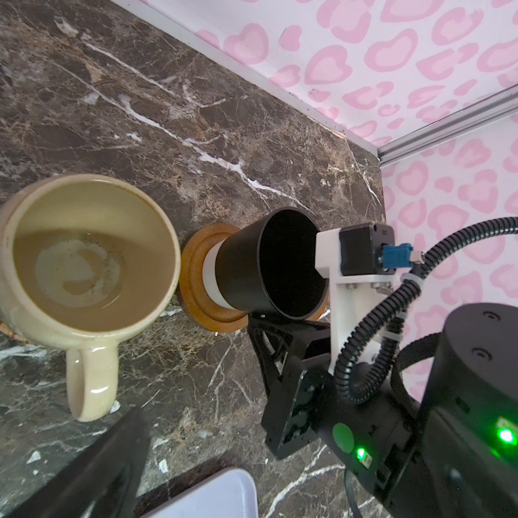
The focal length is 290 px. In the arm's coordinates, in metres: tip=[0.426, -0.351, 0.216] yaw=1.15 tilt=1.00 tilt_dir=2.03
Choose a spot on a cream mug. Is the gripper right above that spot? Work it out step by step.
Cream mug: pixel (77, 266)
Going straight down, the gripper lands at: (102, 371)
Gap right in the picture ≈ -0.029 m
Gap up in the picture ≈ 0.075 m
Picture right, in the arm's axes = (cos(yaw), sin(yaw)) = (cos(1.15), sin(1.15)) = (0.408, 0.913)
Picture up, in the arm's axes = (-sin(yaw), cos(yaw)) = (-0.913, 0.408)
Move = gap right * picture right + gap up * picture up = -0.029 * (0.408, 0.913) + 0.075 * (-0.913, 0.408) = (-0.080, 0.004) m
Target = tip + move = (0.426, -0.351) + (-0.080, 0.004) = (0.346, -0.347) m
Length of the move = sqrt((-0.080)^2 + 0.004^2) = 0.080 m
Lined up (within 0.02 m)? 0.080 >= 0.02, so no
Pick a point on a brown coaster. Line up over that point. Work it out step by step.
Brown coaster: pixel (219, 319)
Going straight down, the gripper lands at: (102, 371)
Gap right in the picture ≈ 0.098 m
Gap up in the picture ≈ 0.042 m
Picture right, in the arm's axes = (cos(yaw), sin(yaw)) = (cos(1.15), sin(1.15)) = (0.408, 0.913)
Picture up, in the arm's axes = (-sin(yaw), cos(yaw)) = (-0.913, 0.408)
Move = gap right * picture right + gap up * picture up = 0.098 * (0.408, 0.913) + 0.042 * (-0.913, 0.408) = (0.002, 0.107) m
Target = tip + move = (0.426, -0.351) + (0.002, 0.107) = (0.428, -0.244) m
Length of the move = sqrt(0.002^2 + 0.107^2) = 0.107 m
Lined up before moving (within 0.02 m)? 0.107 >= 0.02, so no
